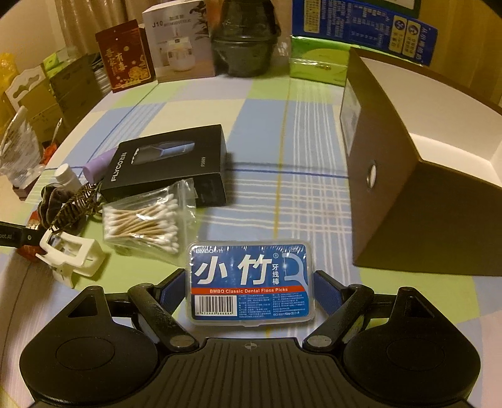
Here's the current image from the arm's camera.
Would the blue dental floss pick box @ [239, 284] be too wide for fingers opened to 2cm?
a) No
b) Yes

b

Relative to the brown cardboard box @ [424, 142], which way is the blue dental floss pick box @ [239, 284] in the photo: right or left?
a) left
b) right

a

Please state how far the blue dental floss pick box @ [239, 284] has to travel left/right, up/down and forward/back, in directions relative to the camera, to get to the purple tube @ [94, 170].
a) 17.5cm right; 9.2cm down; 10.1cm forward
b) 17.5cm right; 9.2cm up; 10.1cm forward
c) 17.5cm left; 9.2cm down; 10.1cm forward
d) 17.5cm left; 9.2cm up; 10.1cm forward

d

